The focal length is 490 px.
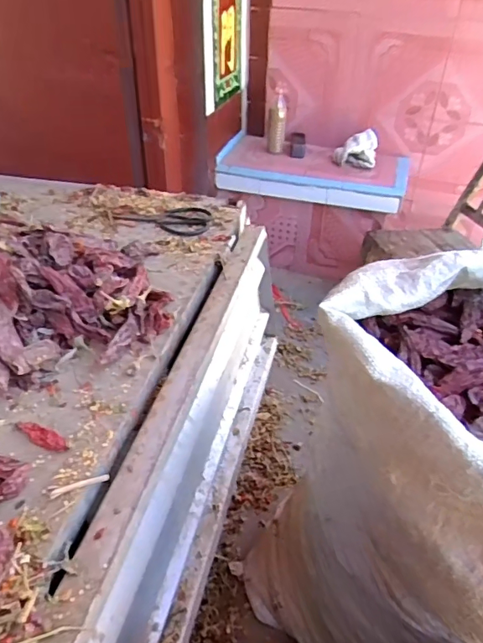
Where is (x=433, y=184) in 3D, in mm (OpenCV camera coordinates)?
(616, -440, 1590)

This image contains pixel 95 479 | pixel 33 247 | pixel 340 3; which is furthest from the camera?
pixel 340 3

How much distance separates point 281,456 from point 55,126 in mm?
1255

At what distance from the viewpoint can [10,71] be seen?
1583 millimetres

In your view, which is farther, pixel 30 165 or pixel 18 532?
pixel 30 165

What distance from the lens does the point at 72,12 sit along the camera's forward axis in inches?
55.11

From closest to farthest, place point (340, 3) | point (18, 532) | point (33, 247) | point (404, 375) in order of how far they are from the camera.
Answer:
point (404, 375) → point (18, 532) → point (33, 247) → point (340, 3)

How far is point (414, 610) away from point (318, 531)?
0.679ft

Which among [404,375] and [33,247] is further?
[33,247]

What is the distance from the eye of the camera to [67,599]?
408mm

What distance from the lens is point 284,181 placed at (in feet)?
5.188

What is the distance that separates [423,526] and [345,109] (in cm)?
147.8

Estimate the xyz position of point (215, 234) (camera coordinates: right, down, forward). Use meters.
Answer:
(-0.046, -0.155, 0.877)

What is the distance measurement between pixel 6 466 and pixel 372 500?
37.5cm

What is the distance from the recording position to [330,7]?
1.473 metres

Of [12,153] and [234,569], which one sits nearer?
[234,569]

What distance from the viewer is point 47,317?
63.8 centimetres

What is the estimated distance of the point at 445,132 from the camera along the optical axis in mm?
1489

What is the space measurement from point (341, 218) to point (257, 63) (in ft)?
1.978

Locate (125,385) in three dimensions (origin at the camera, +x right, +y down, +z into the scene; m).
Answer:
(-0.138, 0.076, 0.585)

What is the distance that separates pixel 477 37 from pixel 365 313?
124.8 centimetres

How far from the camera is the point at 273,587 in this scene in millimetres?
929

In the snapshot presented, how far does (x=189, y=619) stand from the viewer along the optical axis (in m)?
0.649
